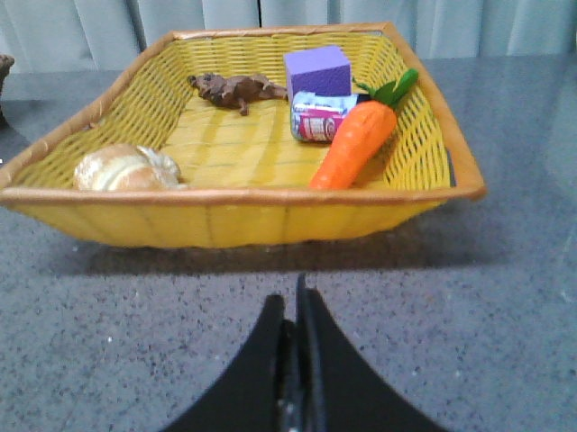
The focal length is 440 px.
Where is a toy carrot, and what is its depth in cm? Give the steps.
Pixel: (363, 130)
Edge pixels: (343, 119), (386, 138)
Apparent span = sqrt((386 - 343)**2 + (138 - 119)**2) = 47 px
Actual span ~ 3.7 cm
Distance from the camera = focal length * actual span / apparent span = 440 * 3.7 / 47 = 34.6 cm
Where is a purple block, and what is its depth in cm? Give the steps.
Pixel: (319, 71)
Edge pixels: (287, 77), (349, 68)
Apparent span = sqrt((349 - 287)**2 + (77 - 68)**2) = 63 px
Actual span ~ 6.1 cm
Distance from the camera = focal length * actual span / apparent span = 440 * 6.1 / 63 = 42.6 cm
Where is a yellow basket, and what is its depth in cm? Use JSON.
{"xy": [247, 171], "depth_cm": 39.2}
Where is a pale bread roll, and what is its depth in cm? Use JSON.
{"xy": [119, 166], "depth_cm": 29.3}
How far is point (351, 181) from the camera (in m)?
0.325
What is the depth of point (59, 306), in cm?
26.8
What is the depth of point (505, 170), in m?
0.378
